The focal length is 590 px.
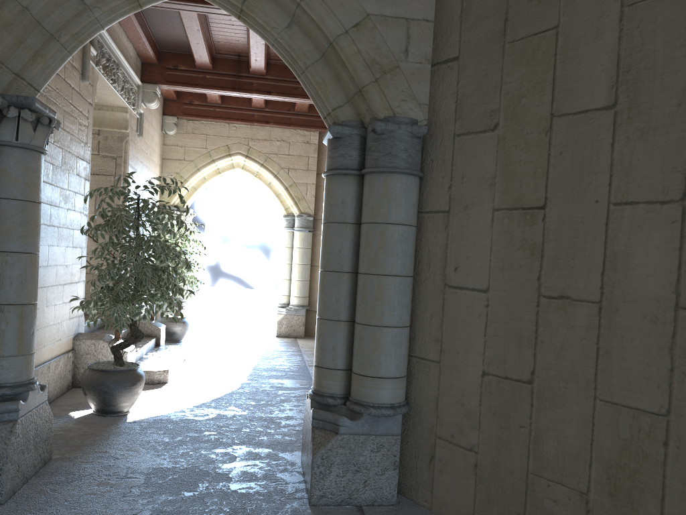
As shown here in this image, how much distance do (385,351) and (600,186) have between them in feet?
3.71

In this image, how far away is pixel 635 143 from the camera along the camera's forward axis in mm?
1986

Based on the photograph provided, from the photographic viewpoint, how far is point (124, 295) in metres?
3.75

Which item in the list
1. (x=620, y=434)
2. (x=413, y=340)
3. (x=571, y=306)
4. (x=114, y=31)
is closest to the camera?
(x=620, y=434)

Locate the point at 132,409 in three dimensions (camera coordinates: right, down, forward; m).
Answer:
(-1.46, 0.86, 4.11)

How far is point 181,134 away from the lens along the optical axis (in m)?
8.14

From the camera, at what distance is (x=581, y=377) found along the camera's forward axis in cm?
212

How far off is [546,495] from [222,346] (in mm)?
5503

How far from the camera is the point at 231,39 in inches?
242

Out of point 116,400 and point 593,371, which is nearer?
point 593,371

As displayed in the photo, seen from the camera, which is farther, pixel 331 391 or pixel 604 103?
pixel 331 391

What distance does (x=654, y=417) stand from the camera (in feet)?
6.26

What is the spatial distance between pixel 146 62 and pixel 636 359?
6.11 m

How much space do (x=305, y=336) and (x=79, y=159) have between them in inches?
188

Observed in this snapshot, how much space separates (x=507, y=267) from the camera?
2393mm

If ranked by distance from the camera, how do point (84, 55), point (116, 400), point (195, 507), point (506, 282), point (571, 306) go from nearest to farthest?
point (571, 306)
point (506, 282)
point (195, 507)
point (116, 400)
point (84, 55)

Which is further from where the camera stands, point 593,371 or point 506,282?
point 506,282

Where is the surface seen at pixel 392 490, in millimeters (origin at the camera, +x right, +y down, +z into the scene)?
(228, 939, 2716)

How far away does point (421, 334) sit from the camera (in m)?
2.78

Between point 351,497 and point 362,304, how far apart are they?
88 cm

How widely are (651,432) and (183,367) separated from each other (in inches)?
182

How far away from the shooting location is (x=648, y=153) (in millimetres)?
1951

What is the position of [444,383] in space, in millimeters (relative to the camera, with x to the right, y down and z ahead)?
(454, 438, 2653)
